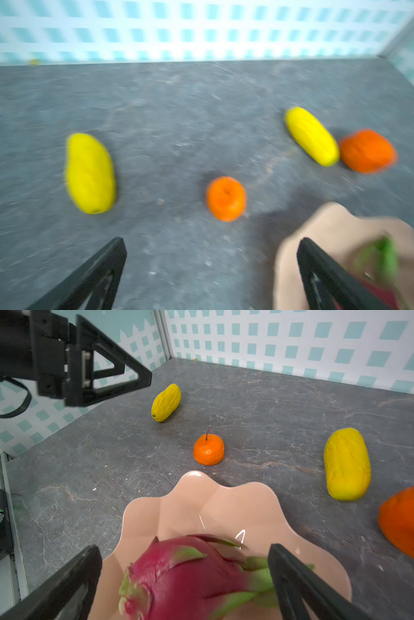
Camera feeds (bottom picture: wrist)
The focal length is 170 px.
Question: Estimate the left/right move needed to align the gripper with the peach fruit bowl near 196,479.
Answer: 20 millimeters to the right

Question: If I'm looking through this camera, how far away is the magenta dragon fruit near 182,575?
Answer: approx. 155 millimeters

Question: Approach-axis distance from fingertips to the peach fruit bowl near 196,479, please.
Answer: approx. 153 millimeters

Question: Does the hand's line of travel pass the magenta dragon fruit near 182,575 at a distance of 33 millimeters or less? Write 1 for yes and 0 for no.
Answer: 0

